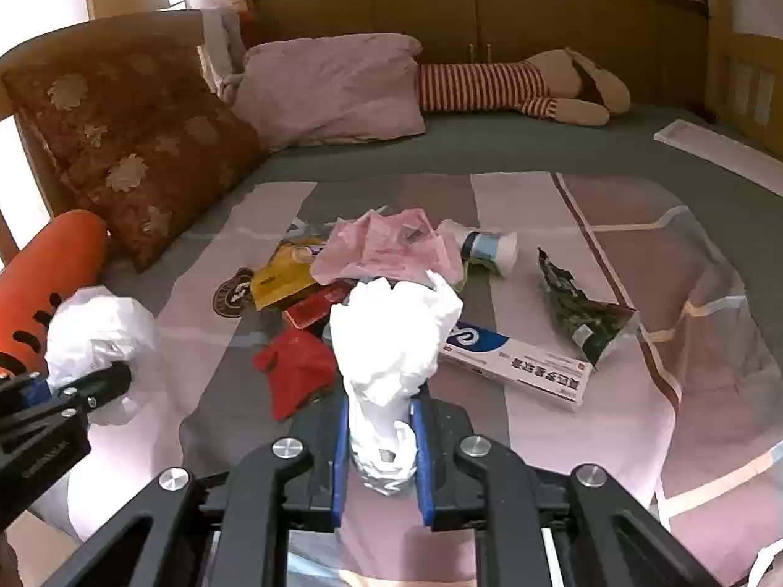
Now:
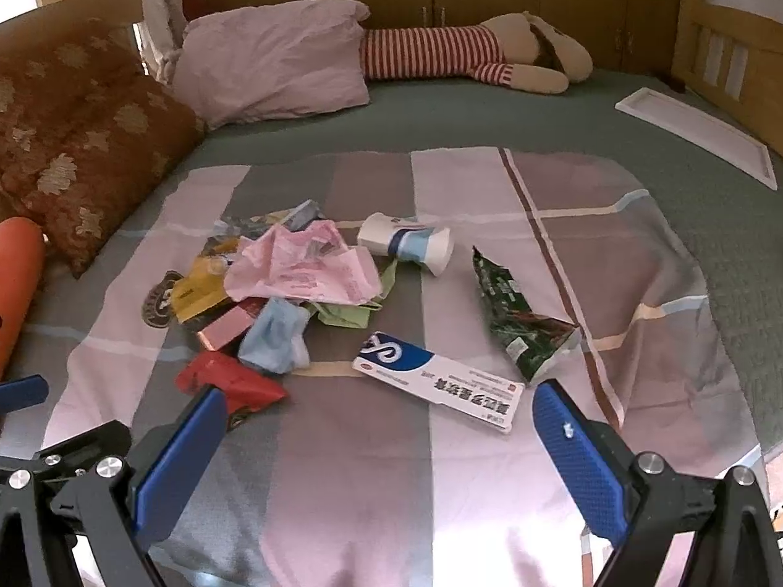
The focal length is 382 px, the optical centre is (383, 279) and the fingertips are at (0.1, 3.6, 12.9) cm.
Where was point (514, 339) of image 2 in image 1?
[579, 326]
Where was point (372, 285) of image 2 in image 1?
[456, 271]
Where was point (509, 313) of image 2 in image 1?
[575, 303]
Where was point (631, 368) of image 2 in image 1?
[682, 358]
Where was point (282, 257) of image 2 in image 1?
[378, 239]
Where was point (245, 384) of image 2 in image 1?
[327, 361]
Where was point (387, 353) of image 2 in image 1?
[466, 337]
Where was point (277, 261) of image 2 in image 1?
[372, 243]
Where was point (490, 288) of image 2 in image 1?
[556, 282]
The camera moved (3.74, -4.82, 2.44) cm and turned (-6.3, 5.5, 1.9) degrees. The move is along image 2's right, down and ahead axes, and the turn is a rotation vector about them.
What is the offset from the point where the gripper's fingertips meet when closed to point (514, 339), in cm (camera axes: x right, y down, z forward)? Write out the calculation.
Same point in image 1: (579, 326)
Lens distortion: significant, but it mostly cancels in the depth
Without the rotation = (579, 326) rotated by (6.3, -5.5, -1.9) degrees = (534, 277)
Parallax in y = 277 - 339 = -62 px
Pixels from centre = 277 - 279 = -2 px
Depth = (focal length * move down - pixels from centre * move ahead) / parallax = (382 * (-4.82) - (-2) * 2.44) / (-62) = (-1841.24 - (-4.88)) / (-62) = -1836.36 / (-62) = 29.6 cm
Right of the camera ≈ 10.8 cm
Down from the camera ≈ 4.9 cm
Offset = (right, down, depth) - fingertips = (10.8, 4.9, 29.6) - (0.1, 3.6, 12.9) = (10.7, 1.3, 16.7) cm
Between the fingers? no
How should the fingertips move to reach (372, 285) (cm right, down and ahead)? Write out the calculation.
Same point in image 1: (456, 271)
Lens distortion: small
Without the rotation = (456, 271) rotated by (6.3, -5.5, -1.9) degrees = (418, 227)
Parallax in y = 227 - 285 = -58 px
Pixels from centre = 227 - 279 = -52 px
Depth = (focal length * move down - pixels from centre * move ahead) / parallax = (382 * (-4.82) - (-52) * 2.44) / (-58) = (-1841.24 - (-126.88)) / (-58) = -1714.36 / (-58) = 29.6 cm
Right of the camera = (x - centre x) * depth / focal length = (372 - 383) * 29.6 / 382 = -0.9 cm
Down from the camera = (y - centre y) * depth / focal length = (285 - 279) * 29.6 / 382 = 0.5 cm
Offset = (right, down, depth) - fingertips = (-0.9, 0.5, 29.6) - (0.1, 3.6, 12.9) = (-1.0, -3.1, 16.7) cm
Between the fingers? no
